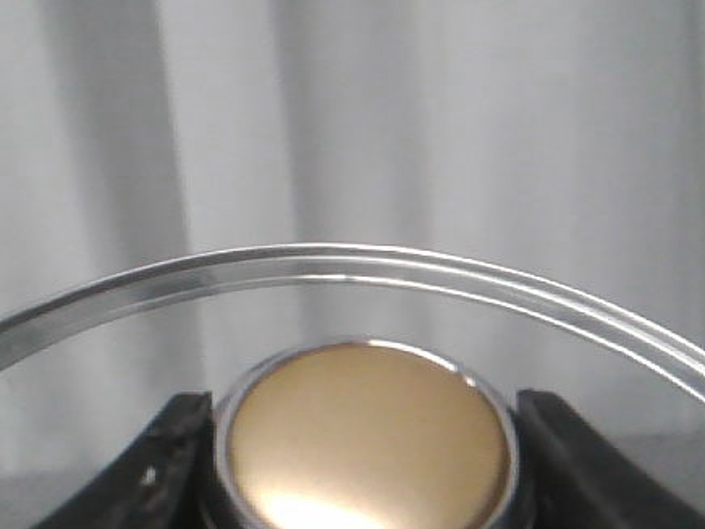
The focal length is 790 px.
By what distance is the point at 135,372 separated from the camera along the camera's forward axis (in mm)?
594

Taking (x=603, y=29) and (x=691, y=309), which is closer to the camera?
(x=603, y=29)

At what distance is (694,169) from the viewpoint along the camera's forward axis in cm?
54.0

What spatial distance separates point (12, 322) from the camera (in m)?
0.214

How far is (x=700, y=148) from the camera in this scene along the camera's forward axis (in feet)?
1.774

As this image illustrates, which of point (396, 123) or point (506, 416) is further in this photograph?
point (396, 123)

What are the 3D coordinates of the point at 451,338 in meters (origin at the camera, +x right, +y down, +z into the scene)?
(0.074, 0.055, 0.591)

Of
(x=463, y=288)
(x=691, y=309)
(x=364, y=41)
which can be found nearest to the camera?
(x=463, y=288)

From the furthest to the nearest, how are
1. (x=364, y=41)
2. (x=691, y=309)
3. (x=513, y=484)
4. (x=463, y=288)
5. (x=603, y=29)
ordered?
(x=691, y=309), (x=364, y=41), (x=603, y=29), (x=463, y=288), (x=513, y=484)

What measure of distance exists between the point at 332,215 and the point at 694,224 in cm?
25.1

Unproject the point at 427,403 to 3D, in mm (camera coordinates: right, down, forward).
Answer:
(9, 16, 90)

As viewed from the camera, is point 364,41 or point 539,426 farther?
point 364,41

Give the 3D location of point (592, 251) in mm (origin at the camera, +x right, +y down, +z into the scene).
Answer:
(163, -9, 540)

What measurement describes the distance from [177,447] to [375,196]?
1.563ft

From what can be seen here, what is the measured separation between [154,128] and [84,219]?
7.6 centimetres

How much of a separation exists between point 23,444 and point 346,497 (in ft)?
2.002

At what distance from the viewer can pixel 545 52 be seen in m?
0.494

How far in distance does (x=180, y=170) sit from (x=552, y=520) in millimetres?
485

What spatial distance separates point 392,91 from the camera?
0.537 m

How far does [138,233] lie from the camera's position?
0.555m

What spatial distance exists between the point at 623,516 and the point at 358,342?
41 millimetres

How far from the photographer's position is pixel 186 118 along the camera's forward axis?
1.699 ft

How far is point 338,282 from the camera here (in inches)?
9.41
